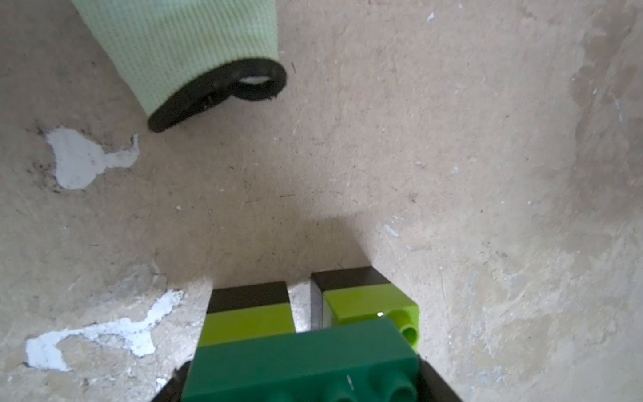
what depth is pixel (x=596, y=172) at 181 millimetres
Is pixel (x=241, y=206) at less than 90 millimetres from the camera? nope
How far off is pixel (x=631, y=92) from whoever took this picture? 179 millimetres
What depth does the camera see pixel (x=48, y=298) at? 109 millimetres
